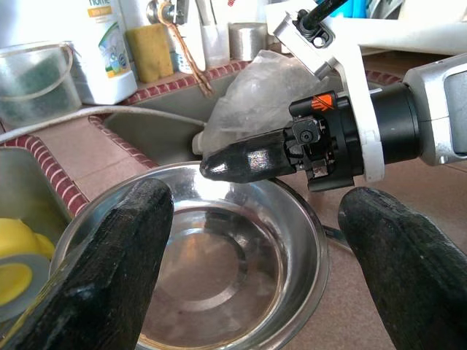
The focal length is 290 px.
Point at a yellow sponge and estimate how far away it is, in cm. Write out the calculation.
Pixel: (148, 39)
Opposite edges: (134, 57), (168, 49)
Apparent span = √((168 − 134)² + (57 − 49)²) = 35 px
Actual span ≈ 6.5 cm
Depth = focal length × actual span / apparent span = 290 × 6.5 / 35 = 53.9 cm
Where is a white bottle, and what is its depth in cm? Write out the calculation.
Pixel: (103, 76)
Opposite edges: (74, 56), (124, 44)
Apparent span = √((124 − 74)² + (56 − 44)²) = 51 px
Actual span ≈ 7.5 cm
Depth = focal length × actual span / apparent span = 290 × 7.5 / 51 = 42.6 cm
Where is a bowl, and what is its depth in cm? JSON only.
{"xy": [242, 280], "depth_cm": 17.6}
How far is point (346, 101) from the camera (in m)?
0.165
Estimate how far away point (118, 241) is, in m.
0.065
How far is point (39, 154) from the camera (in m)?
0.340
